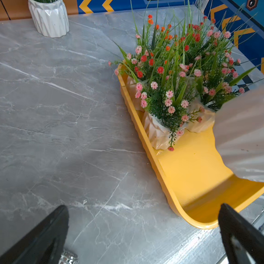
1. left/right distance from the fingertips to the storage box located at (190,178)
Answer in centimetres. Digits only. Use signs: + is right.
10.0
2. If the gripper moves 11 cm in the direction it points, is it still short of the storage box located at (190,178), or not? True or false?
true
